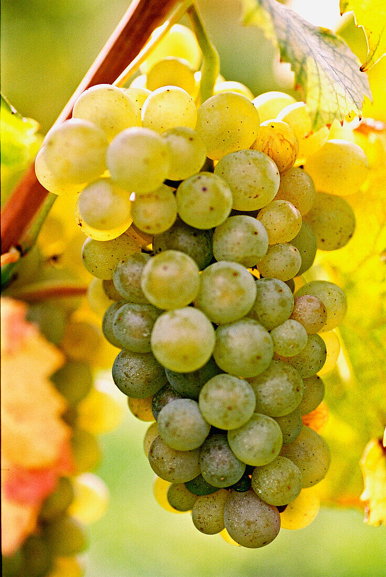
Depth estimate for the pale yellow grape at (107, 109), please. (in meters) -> roughly 0.130 meters
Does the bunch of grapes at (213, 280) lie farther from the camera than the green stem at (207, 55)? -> no
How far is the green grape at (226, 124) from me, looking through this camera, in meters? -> roughly 0.134 meters
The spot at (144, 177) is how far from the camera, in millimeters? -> roughly 118 millimeters
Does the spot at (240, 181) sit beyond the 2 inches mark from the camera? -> yes
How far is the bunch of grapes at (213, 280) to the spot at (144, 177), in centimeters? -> roughly 2.5 centimeters
